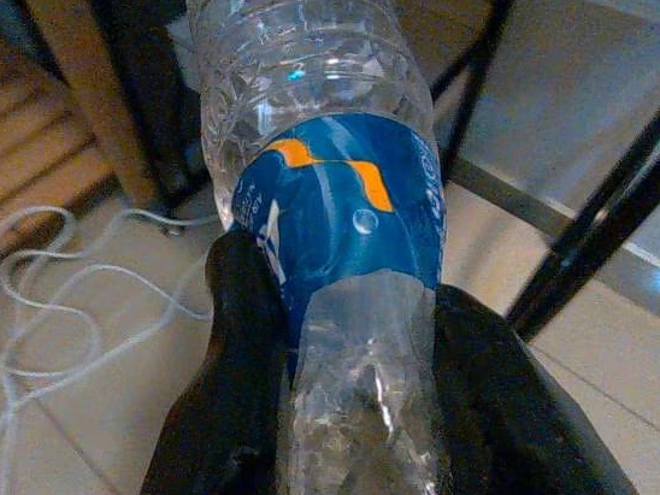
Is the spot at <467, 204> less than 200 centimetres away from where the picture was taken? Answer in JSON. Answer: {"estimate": true}
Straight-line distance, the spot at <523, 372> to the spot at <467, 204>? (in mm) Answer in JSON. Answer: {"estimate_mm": 805}
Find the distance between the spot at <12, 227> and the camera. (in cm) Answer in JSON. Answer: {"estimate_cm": 71.7}
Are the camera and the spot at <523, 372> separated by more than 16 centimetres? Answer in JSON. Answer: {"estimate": false}
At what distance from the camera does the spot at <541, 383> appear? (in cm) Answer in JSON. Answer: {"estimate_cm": 6.5}
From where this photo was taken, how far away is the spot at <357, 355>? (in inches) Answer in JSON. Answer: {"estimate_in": 2.8}
